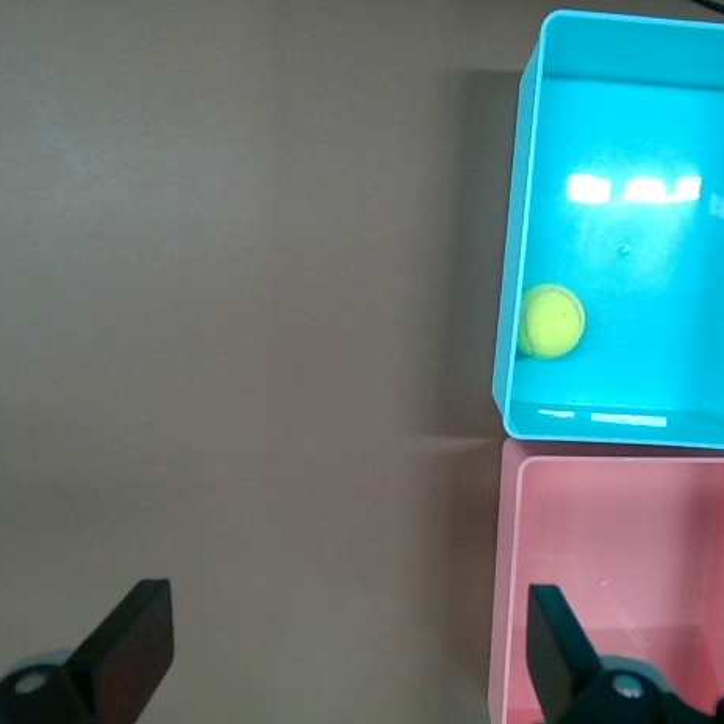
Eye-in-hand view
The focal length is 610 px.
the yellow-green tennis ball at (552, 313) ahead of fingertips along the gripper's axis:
14 in
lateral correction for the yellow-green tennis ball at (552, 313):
right
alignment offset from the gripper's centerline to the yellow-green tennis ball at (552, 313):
6 in right / 3 in up
